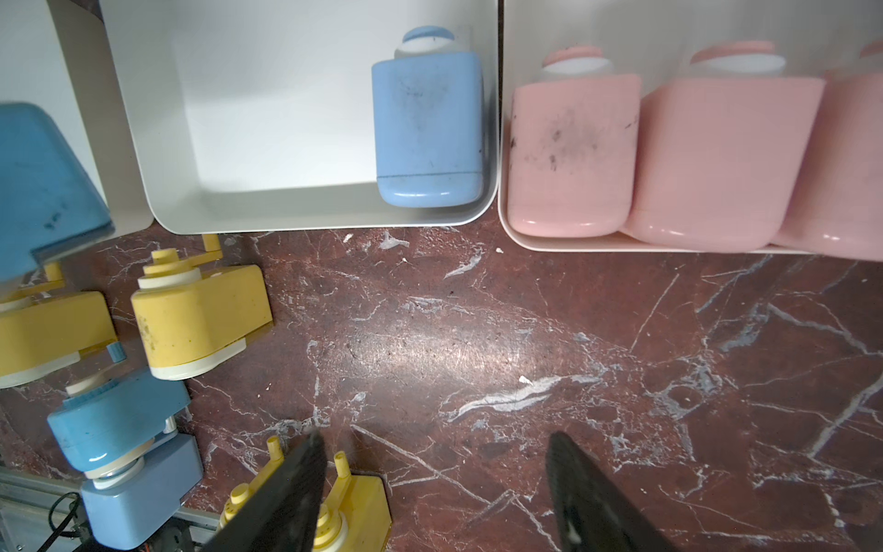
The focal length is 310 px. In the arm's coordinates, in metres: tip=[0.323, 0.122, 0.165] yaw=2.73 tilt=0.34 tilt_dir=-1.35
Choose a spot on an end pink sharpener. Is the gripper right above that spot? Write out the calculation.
End pink sharpener: at (575, 112)
Going straight down, the gripper lands at: (477, 302)
Gap right in the picture ≈ 0.046 m
Gap up in the picture ≈ 0.105 m
Picture right, in the arm's axes = (cos(yaw), sin(yaw)) = (cos(2.73), sin(2.73)) = (-0.916, 0.400)
Picture up, in the arm's axes = (-sin(yaw), cos(yaw)) = (-0.400, -0.916)
Move = gap right * picture right + gap up * picture up = 0.046 * (-0.916, 0.400) + 0.105 * (-0.400, -0.916) = (-0.084, -0.078) m
New position = tip + move = (0.323, 0.122) + (-0.084, -0.078) = (0.239, 0.044) m
Length of the move = sqrt((-0.084)^2 + (-0.078)^2) = 0.115 m
Lined up (within 0.02 m)? 0.115 >= 0.02, so no
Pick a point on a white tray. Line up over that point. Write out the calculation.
White tray: at (246, 79)
Going straight down, the gripper lands at: (477, 302)
Gap right in the picture ≈ -0.183 m
Gap up in the picture ≈ 0.160 m
Picture right, in the arm's axes = (cos(yaw), sin(yaw)) = (cos(2.73), sin(2.73)) = (-0.916, 0.400)
Picture up, in the arm's axes = (-sin(yaw), cos(yaw)) = (-0.400, -0.916)
Move = gap right * picture right + gap up * picture up = -0.183 * (-0.916, 0.400) + 0.160 * (-0.400, -0.916) = (0.104, -0.220) m
New position = tip + move = (0.323, 0.122) + (0.104, -0.220) = (0.427, -0.098) m
Length of the move = sqrt(0.104^2 + (-0.220)^2) = 0.243 m
Lined up already (within 0.02 m)? 0.243 >= 0.02, so no
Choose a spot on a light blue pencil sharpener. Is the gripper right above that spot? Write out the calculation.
Light blue pencil sharpener: at (427, 85)
Going straight down, the gripper lands at: (477, 302)
Gap right in the picture ≈ -0.018 m
Gap up in the picture ≈ 0.119 m
Picture right, in the arm's axes = (cos(yaw), sin(yaw)) = (cos(2.73), sin(2.73)) = (-0.916, 0.400)
Picture up, in the arm's axes = (-sin(yaw), cos(yaw)) = (-0.400, -0.916)
Move = gap right * picture right + gap up * picture up = -0.018 * (-0.916, 0.400) + 0.119 * (-0.400, -0.916) = (-0.031, -0.116) m
New position = tip + move = (0.323, 0.122) + (-0.031, -0.116) = (0.292, 0.006) m
Length of the move = sqrt((-0.031)^2 + (-0.116)^2) = 0.120 m
Lined up (within 0.02 m)? 0.120 >= 0.02, so no
